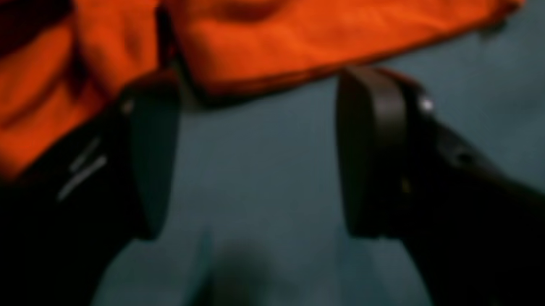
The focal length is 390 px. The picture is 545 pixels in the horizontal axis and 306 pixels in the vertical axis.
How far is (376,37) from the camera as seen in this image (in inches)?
6.29

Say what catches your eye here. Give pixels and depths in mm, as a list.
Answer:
- t-shirt (248, 6): 150 mm

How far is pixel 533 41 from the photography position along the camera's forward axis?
0.541 feet

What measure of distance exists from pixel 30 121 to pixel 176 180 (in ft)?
0.177

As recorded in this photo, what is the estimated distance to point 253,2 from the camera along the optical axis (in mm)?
150

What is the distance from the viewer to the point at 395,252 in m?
0.144

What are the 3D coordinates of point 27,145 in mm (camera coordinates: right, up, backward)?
(-81, 3, -130)

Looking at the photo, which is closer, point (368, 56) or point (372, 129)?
point (372, 129)

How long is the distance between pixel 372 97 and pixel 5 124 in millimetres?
118

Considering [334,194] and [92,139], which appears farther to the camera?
[334,194]

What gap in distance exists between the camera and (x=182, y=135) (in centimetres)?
15.4

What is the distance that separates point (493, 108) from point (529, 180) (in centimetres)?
3.1

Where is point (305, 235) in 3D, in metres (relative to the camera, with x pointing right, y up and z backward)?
(0.012, -0.030, -0.145)

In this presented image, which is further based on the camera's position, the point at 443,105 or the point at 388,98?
the point at 443,105

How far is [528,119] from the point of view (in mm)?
157

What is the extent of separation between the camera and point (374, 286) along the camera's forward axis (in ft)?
0.462

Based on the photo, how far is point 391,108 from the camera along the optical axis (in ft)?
0.260

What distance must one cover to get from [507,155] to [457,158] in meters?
0.097
